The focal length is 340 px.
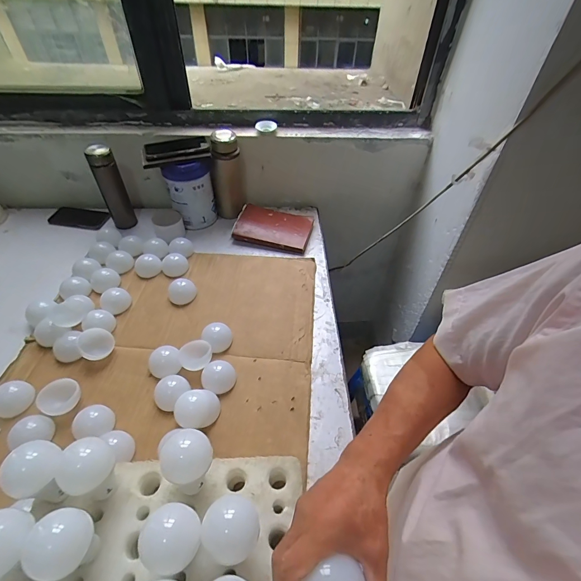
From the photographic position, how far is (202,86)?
1.221 m

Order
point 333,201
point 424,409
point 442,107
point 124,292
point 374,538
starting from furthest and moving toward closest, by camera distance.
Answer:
1. point 333,201
2. point 442,107
3. point 124,292
4. point 424,409
5. point 374,538

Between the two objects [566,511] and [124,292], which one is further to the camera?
[124,292]

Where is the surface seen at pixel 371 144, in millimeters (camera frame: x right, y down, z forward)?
(229, -411, 954)

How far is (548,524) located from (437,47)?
3.492ft

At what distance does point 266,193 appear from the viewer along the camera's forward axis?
3.480 ft

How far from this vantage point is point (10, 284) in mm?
844

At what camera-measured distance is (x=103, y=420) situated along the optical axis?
0.591m

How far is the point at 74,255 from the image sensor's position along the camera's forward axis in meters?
0.911

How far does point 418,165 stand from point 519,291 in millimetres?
803

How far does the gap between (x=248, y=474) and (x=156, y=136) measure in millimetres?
879

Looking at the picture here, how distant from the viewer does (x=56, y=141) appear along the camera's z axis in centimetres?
93.6

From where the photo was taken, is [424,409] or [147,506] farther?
[147,506]

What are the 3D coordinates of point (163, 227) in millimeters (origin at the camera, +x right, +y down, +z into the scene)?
(-349, -175, 933)

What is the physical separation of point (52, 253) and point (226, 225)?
1.553 ft

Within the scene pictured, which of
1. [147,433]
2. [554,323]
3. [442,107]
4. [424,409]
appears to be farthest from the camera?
[442,107]

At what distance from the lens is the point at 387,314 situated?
1.319 m

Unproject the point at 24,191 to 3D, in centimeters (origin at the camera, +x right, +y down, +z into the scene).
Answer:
(-81.8, -30.5, 103.8)

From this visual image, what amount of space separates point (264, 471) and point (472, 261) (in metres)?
0.731

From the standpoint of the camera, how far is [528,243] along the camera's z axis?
2.845 ft

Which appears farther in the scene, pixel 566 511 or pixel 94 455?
pixel 94 455

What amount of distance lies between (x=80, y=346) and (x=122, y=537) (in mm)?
368

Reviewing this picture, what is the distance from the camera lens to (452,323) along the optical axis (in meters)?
0.395
